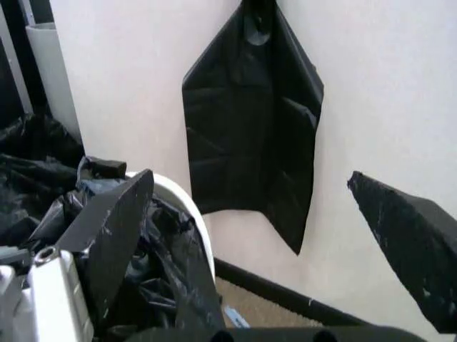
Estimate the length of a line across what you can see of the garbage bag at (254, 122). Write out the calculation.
Physical size: about 25.5 cm
Edge pixels: (185, 115), (316, 130)
Size in the image = sqrt((316 - 185)^2 + (130 - 115)^2) = 132 px
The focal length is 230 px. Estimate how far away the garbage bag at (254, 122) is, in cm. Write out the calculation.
Depth = focal length * physical size / size in the image = 230 * 25.5 / 132 = 44.4 cm
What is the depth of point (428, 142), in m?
0.38
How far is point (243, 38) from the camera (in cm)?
43.4
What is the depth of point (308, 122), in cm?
38.3
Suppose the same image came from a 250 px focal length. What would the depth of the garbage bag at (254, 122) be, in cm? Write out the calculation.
Depth = focal length * physical size / size in the image = 250 * 25.5 / 132 = 48.3 cm
